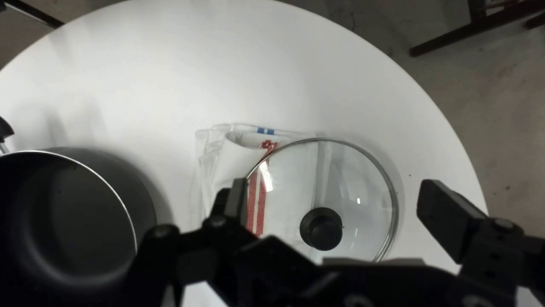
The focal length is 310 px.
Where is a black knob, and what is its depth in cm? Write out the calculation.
Position in the image: (320, 227)
Opposite edges: (299, 228), (342, 228)
Size in the image = 342 - 299 = 43 px
Actual size: about 5.7 cm
Distance = focal length * actual size / size in the image = 310 * 5.7 / 43 = 41.1 cm
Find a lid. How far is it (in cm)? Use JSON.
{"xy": [322, 198], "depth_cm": 45.8}
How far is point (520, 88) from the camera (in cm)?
123.5
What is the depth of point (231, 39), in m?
0.462
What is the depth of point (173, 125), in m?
0.476
